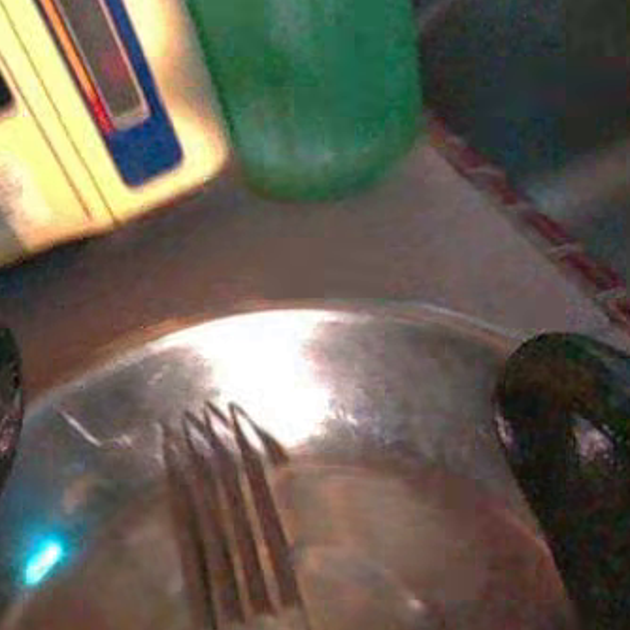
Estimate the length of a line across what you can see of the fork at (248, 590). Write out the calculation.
Physical size ≈ 2.5 cm
Edges: (186, 599), (298, 583)
Apparent size = sqrt((298 - 186)^2 + (599 - 583)^2) = 113 px
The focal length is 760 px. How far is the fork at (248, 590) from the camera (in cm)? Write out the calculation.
Distance = focal length * physical size / apparent size = 760 * 2.5 / 113 = 16.8 cm
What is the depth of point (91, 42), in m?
0.187
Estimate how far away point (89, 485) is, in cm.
17.3
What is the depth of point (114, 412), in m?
0.172
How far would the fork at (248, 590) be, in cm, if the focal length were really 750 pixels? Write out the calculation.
Distance = focal length * physical size / apparent size = 750 * 2.5 / 113 = 16.6 cm
